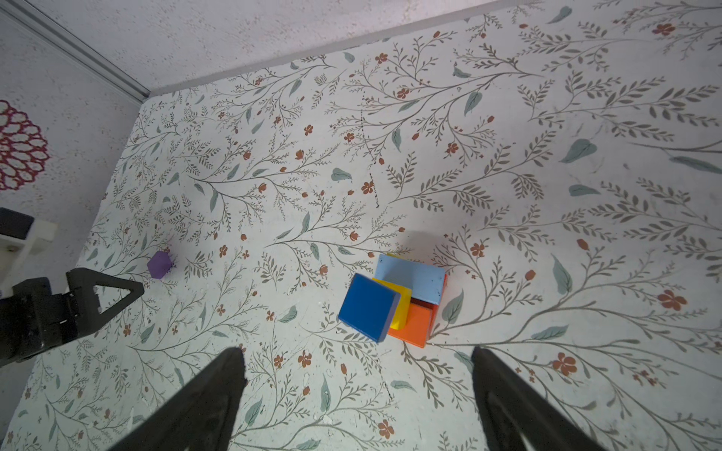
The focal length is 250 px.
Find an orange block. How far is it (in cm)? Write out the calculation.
Location: (414, 334)
Endpoints: (405, 341), (420, 305)
Size in pixels = sqrt((420 - 405)^2 + (341 - 305)^2) = 39 px
True size: about 3.1 cm
Distance from the camera = focal length * true size / size in pixels = 250 * 3.1 / 39 = 19.9 cm
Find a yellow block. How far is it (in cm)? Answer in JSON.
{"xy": [404, 311], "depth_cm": 20.0}
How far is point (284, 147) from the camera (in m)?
0.394
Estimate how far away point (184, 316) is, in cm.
36.7
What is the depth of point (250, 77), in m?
0.482
